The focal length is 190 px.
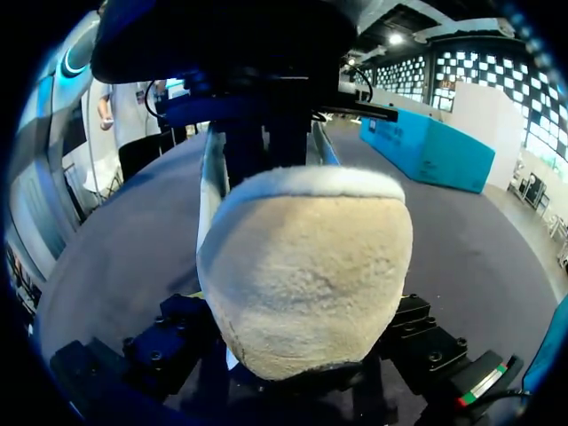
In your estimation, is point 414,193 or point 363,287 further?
point 414,193

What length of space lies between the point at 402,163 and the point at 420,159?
0.06 m

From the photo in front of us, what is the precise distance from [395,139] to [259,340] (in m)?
0.47

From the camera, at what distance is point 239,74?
6.2 cm

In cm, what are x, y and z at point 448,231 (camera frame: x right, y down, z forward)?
(22.0, 1.9, 20.4)

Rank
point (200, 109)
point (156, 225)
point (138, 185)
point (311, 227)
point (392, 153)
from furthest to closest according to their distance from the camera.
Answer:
point (392, 153)
point (138, 185)
point (156, 225)
point (200, 109)
point (311, 227)

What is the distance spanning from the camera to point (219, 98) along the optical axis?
0.07 metres

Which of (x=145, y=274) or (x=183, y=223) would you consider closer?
(x=145, y=274)

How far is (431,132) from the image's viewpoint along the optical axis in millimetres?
261

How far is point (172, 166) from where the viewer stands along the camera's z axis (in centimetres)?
34.9

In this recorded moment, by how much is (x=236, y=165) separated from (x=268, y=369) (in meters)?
0.10

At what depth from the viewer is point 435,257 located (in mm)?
166

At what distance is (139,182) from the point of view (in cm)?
29.2

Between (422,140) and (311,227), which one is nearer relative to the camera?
(311,227)

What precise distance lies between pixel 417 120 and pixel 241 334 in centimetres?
41.8

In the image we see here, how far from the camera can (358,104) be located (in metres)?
0.08

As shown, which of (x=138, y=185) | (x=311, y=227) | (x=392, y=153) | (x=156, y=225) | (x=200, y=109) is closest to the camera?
(x=311, y=227)

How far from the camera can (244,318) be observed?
0.05m

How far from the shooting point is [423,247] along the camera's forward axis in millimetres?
179

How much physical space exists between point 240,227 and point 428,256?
205 mm

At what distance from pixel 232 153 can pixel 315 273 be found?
80mm

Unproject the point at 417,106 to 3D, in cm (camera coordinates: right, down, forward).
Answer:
(415.8, -385.0, 455.9)

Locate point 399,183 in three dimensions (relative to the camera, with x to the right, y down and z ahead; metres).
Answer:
(0.196, -0.066, 0.312)
